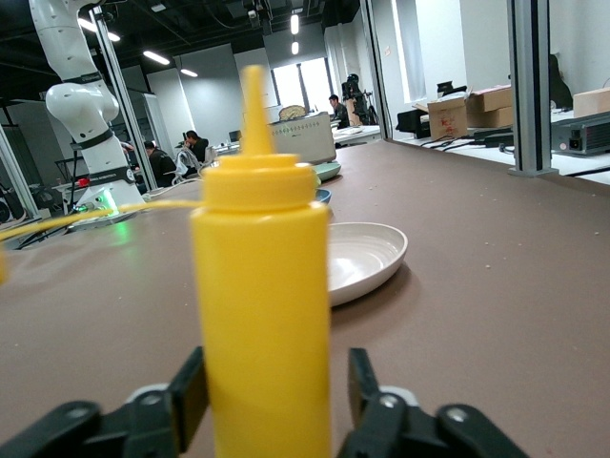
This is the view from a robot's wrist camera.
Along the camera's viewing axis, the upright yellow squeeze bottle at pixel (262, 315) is 11.4 centimeters out.
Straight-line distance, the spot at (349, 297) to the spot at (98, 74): 113.7 centimeters.
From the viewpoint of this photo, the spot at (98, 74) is 108.1 centimeters away.
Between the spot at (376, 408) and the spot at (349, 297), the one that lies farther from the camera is the spot at (349, 297).
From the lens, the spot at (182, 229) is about 77.8 centimeters away.
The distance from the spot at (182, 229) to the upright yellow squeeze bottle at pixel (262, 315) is 71.0 centimeters.
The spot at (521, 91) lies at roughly 57.9 centimeters from the camera.
